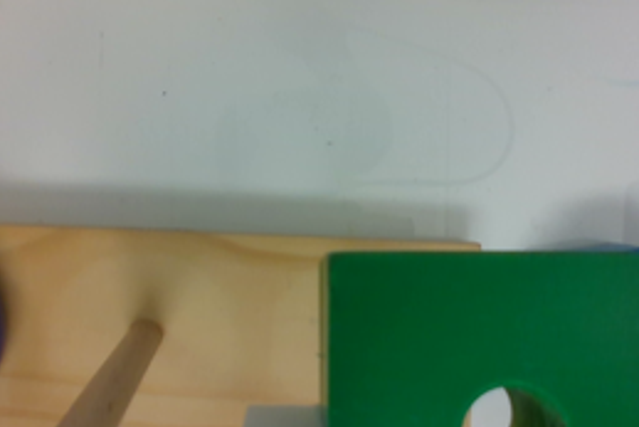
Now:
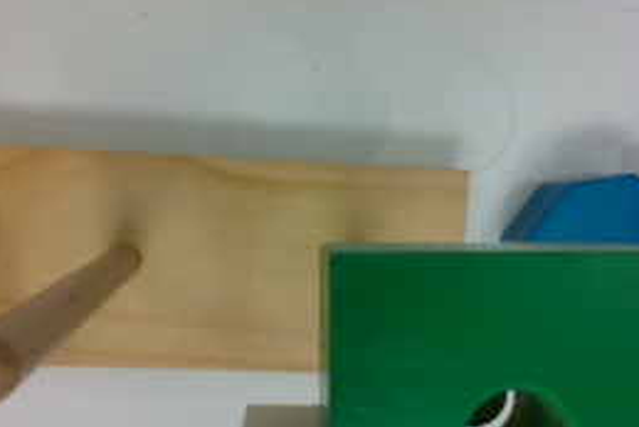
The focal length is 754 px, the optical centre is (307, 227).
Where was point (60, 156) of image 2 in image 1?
[85, 235]
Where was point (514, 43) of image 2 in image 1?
[522, 117]
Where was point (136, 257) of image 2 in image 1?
[159, 333]
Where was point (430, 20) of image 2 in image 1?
[441, 96]
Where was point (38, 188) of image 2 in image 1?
[63, 267]
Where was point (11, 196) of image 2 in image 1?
[37, 274]
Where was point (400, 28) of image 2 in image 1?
[412, 104]
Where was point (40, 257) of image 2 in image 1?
[66, 333]
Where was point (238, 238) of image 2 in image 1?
[256, 311]
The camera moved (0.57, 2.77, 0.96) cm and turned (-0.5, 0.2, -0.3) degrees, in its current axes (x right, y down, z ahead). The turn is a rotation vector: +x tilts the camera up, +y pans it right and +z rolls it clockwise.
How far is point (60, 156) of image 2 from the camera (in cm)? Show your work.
In image 1: (85, 235)
Lens distortion: small
Without the rotation = (85, 235) rotated by (0.5, -0.2, 0.3) degrees = (82, 227)
Disparity in y = 227 - 156 = 71 px
Pixels from centre = 227 - 227 = 0 px
Depth = (focal length * move down - pixels from centre * move ahead) / disparity = (754 * 2.77 - 0 * 0.96) / 71 = (2088.58 - 0) / 71 = 2088.58 / 71 = 29.4 cm
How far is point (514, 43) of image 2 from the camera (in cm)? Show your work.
In image 1: (522, 117)
Lens distortion: small
Without the rotation = (522, 117) rotated by (0.5, -0.2, 0.3) degrees = (520, 112)
Disparity in y = 112 - 43 = 69 px
Pixels from centre = 112 - 227 = -115 px
Depth = (focal length * move down - pixels from centre * move ahead) / disparity = (754 * 2.77 - (-115) * 0.96) / 69 = (2088.58 - (-110.4)) / 69 = 2198.98 / 69 = 31.9 cm
